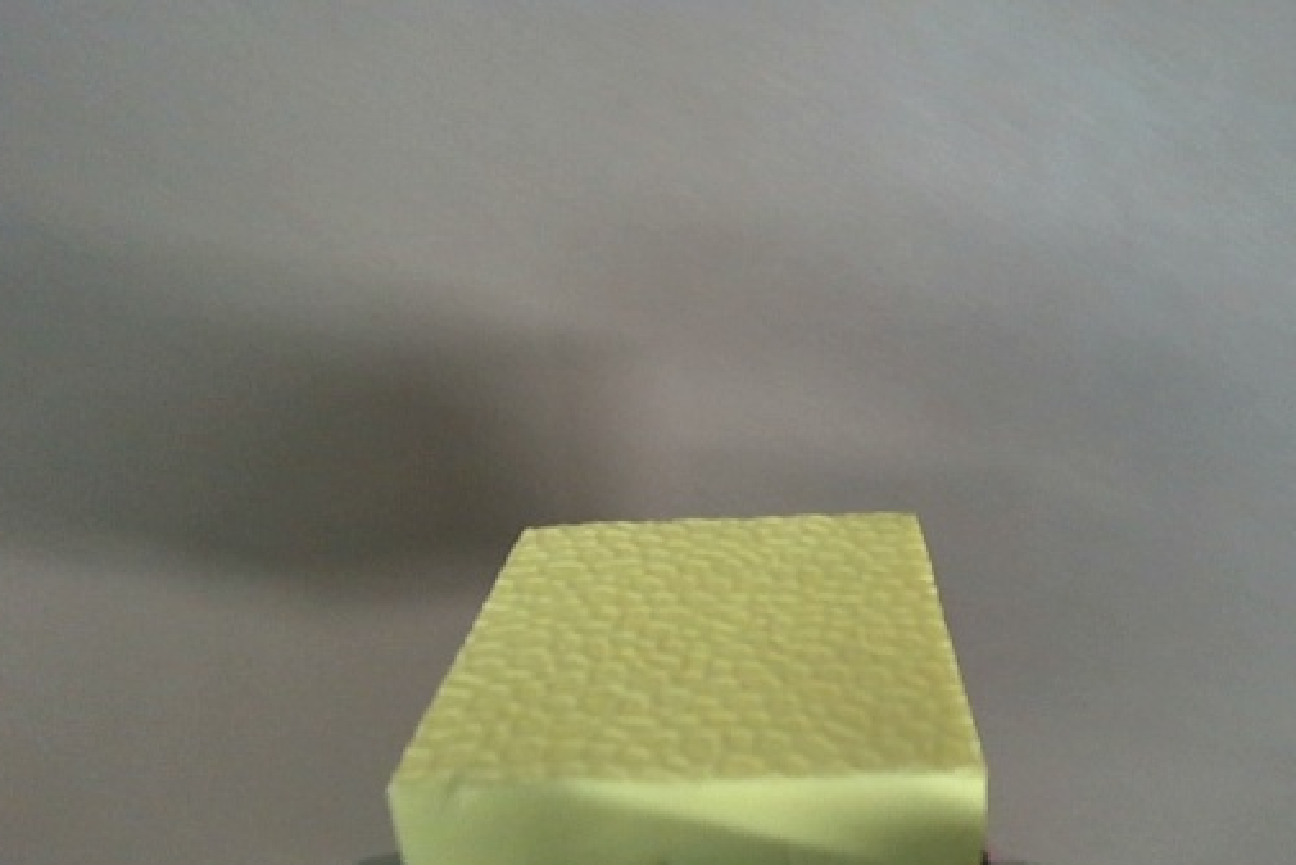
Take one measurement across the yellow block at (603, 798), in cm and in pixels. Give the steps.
Actual span ≈ 5.9 cm
Edge pixels: (391, 806), (983, 784)
Span in the image = sqrt((983 - 391)^2 + (806 - 784)^2) = 592 px
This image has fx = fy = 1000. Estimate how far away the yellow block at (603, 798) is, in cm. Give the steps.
Distance = focal length * actual span / span in the image = 1000 * 5.9 / 592 = 10.0 cm
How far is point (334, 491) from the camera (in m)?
0.229
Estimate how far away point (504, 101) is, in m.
0.204
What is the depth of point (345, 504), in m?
0.231
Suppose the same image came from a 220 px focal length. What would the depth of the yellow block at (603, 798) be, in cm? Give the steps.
Distance = focal length * actual span / span in the image = 220 * 5.9 / 592 = 2.2 cm
